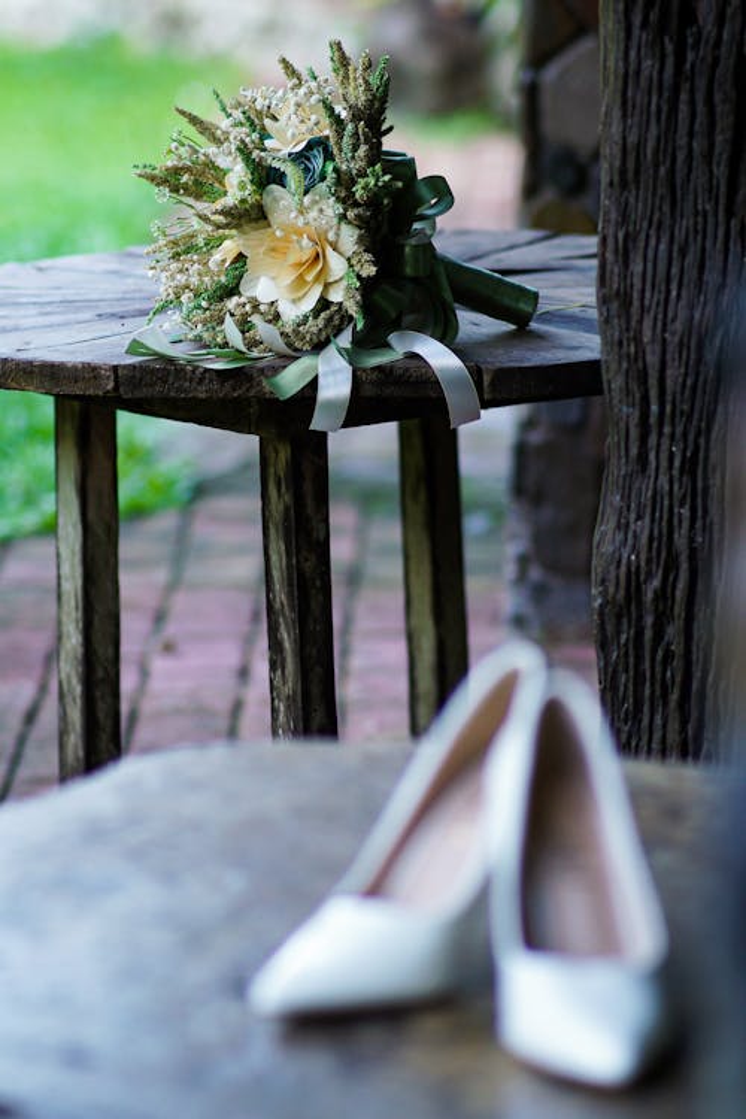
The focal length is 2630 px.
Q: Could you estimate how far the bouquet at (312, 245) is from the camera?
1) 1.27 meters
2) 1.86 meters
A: 2) 1.86 meters
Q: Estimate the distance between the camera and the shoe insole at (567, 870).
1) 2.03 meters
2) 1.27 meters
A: 2) 1.27 meters
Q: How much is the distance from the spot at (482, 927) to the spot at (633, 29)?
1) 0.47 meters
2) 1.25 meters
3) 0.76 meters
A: 3) 0.76 meters
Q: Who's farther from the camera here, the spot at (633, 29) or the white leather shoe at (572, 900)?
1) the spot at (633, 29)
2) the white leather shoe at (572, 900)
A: 1) the spot at (633, 29)
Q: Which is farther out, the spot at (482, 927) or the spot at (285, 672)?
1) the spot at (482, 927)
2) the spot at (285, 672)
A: 2) the spot at (285, 672)
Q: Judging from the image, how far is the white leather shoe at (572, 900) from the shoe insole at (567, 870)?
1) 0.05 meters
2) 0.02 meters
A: 2) 0.02 meters
